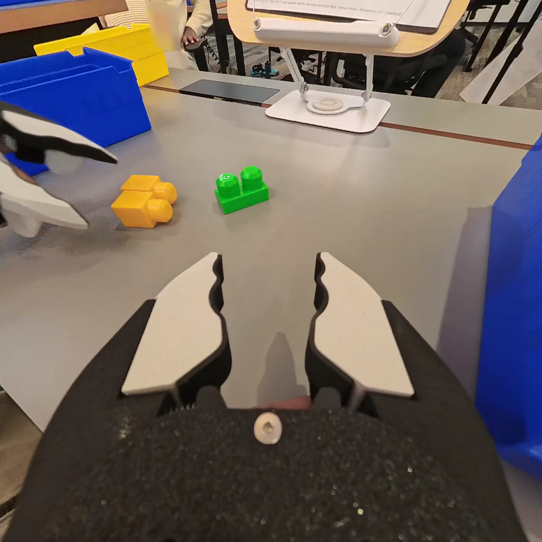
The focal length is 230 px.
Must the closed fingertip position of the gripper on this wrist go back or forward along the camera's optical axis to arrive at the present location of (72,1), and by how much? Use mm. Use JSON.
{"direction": "forward", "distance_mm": 427}

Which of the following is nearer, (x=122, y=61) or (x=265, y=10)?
(x=265, y=10)

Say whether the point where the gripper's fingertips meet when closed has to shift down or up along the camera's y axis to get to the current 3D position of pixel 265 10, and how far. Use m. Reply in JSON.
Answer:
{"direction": "up", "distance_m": 0.392}

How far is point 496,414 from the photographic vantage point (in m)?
0.133

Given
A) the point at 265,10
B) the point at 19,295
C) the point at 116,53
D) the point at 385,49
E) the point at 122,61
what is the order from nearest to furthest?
1. the point at 19,295
2. the point at 385,49
3. the point at 265,10
4. the point at 122,61
5. the point at 116,53

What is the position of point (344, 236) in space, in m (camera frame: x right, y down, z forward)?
(0.084, -0.039, 0.260)

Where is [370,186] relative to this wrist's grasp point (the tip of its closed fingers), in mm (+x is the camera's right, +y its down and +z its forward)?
(138, -107, 170)

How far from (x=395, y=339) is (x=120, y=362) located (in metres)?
0.085

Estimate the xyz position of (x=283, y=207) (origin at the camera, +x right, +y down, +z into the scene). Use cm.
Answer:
(1.6, -8.2, 29.6)

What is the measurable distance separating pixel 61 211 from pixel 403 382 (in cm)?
27.7

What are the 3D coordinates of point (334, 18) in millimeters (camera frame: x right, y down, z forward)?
(89, -352, 317)

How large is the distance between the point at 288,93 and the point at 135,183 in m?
0.460

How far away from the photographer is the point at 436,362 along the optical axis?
0.067 metres

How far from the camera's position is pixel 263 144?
1.313ft

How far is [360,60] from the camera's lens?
137.1 centimetres

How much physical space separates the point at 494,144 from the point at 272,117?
0.383m

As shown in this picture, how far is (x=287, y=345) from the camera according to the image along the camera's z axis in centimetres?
18.9

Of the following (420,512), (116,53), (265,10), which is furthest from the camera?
(116,53)

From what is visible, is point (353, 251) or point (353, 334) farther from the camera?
point (353, 251)

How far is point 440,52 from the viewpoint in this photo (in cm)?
127.3

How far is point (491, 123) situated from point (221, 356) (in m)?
0.600

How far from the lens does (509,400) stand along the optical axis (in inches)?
5.00

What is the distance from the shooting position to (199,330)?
0.253 feet

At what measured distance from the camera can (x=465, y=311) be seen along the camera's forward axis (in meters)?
0.199

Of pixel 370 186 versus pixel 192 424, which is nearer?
pixel 192 424

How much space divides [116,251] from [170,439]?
273 millimetres

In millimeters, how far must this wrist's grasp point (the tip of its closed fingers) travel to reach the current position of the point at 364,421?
105
